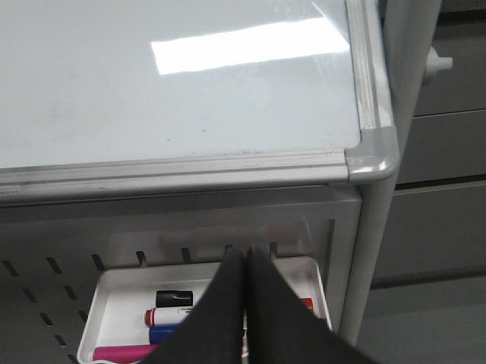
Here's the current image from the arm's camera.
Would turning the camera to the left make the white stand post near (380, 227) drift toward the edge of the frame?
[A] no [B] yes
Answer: [B]
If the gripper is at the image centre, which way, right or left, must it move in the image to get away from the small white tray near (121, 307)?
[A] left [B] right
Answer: [B]
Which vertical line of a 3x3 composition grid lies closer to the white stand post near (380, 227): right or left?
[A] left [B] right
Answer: [B]
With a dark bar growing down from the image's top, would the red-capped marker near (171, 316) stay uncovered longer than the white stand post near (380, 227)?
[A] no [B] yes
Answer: [B]
